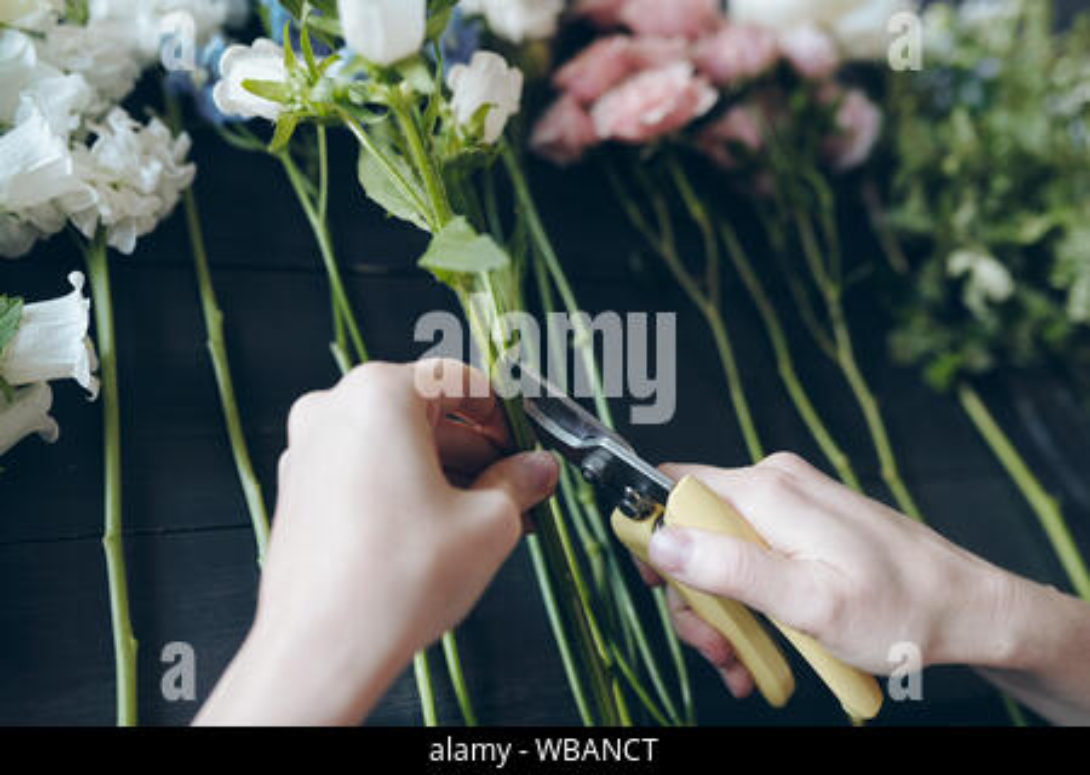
**What width must the gripper clear to close on the cut stem located at [115, 488]? Reply in plain English.**
Looks like 0.2 inches.

**Which is larger when measured along its greatest length, the pruning shears or the yellow shear handle located at [737, 526]? Reply in plain English.**
It'd be the pruning shears.

**Give the depth of the pruning shears relative to the camera. Reply in plain English.**
About 17.1 inches from the camera.

